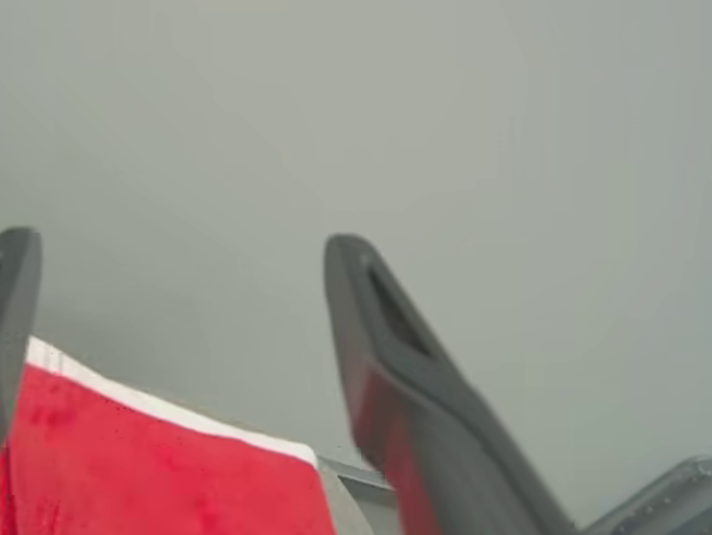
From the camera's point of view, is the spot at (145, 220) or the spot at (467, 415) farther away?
The spot at (145, 220).
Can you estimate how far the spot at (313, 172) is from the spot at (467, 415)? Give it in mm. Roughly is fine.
Approximately 472 millimetres.
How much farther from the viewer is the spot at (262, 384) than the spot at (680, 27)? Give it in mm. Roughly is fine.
Approximately 167 millimetres.
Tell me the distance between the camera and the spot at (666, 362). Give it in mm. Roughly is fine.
Approximately 801 millimetres.
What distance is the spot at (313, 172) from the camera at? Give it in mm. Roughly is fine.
Approximately 543 millimetres.
